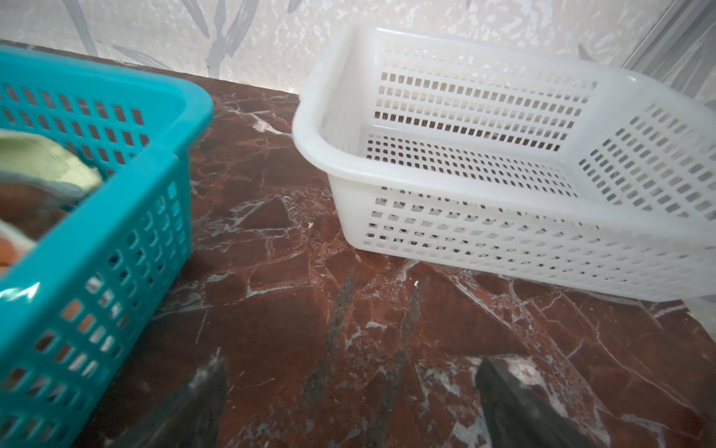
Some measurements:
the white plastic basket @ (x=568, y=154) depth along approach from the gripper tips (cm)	27.0
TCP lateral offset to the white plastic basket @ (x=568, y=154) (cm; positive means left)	-29.2
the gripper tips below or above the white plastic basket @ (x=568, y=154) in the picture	below
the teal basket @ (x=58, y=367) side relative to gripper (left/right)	left
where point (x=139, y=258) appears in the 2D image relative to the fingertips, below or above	above
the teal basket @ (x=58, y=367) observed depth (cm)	9.8
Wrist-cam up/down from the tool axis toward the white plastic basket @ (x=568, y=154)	up
